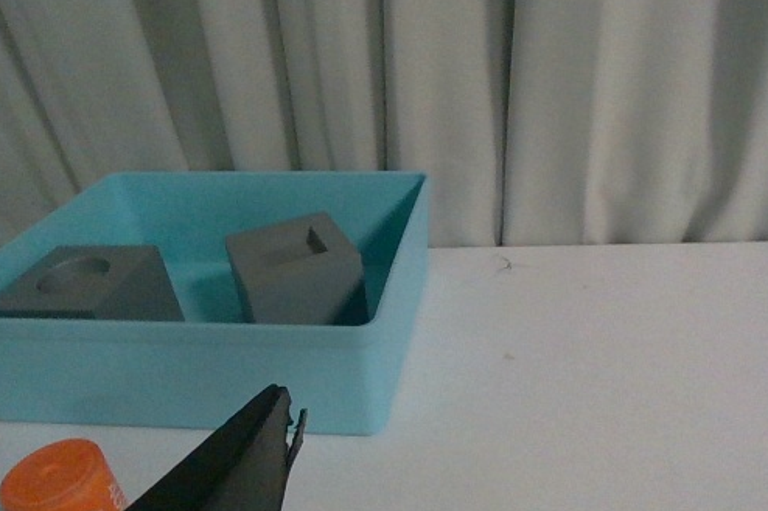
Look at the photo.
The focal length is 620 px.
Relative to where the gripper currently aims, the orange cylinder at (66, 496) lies 0.207 m to the left and 0.189 m down.
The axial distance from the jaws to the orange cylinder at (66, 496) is 0.126 m.
